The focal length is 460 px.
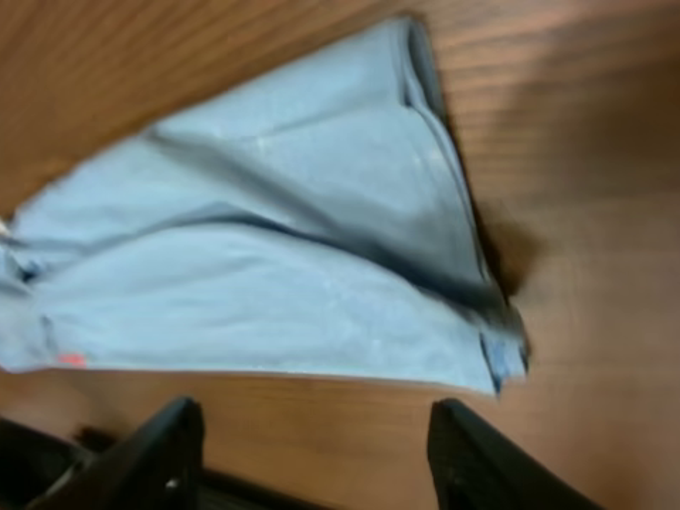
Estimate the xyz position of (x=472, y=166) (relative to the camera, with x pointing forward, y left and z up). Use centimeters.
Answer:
(20.2, -5.7, 3.8)

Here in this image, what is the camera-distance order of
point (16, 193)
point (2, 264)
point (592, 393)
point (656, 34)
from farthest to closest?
1. point (2, 264)
2. point (16, 193)
3. point (592, 393)
4. point (656, 34)

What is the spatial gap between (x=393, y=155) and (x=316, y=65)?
0.175ft

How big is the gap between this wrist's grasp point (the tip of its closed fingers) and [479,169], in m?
0.144

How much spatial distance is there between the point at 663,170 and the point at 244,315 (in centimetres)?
25.6

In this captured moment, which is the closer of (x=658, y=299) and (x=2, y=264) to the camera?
(x=658, y=299)

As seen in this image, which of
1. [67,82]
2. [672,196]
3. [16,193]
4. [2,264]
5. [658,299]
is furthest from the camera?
[2,264]

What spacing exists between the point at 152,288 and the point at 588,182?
1.028 ft

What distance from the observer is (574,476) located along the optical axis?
0.875ft

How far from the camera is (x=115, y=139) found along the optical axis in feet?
0.988

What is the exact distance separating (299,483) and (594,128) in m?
0.388

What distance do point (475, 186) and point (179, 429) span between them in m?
0.166

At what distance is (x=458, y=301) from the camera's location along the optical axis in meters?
0.233

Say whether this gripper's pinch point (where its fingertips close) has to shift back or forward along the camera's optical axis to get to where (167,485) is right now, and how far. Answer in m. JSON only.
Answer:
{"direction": "back", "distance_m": 0.020}

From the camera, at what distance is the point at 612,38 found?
158 mm

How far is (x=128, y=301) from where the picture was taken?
0.393m

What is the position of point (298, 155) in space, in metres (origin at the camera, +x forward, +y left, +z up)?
(0.237, 0.022, 0.052)

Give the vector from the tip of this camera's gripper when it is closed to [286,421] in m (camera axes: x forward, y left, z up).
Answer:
(0.287, 0.039, -0.104)

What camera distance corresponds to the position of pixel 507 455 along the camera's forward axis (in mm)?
69

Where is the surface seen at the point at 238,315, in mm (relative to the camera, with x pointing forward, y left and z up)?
(335, 75, -44)

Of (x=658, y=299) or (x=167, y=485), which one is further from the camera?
(x=658, y=299)

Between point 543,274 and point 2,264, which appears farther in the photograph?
point 2,264

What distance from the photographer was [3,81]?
0.327 metres

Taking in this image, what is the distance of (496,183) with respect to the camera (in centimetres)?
20.1

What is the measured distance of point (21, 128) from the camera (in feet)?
1.137

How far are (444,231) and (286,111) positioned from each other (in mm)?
97

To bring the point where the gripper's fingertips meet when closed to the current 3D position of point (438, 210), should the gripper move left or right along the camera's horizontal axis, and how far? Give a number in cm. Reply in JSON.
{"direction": "right", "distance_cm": 5.1}
